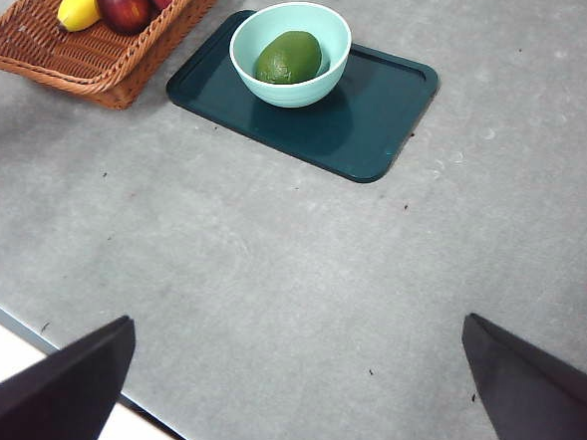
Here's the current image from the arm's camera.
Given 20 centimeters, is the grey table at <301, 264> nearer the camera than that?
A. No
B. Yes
A
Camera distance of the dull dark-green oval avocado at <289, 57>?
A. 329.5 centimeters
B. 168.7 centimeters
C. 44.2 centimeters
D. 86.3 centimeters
C
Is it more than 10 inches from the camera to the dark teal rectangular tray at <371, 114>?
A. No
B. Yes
B
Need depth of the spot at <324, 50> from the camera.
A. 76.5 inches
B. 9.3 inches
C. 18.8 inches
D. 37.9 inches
C
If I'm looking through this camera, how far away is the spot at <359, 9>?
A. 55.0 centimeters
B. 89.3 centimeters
A
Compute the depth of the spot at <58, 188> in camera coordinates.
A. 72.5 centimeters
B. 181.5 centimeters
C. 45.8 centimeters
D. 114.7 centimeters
C
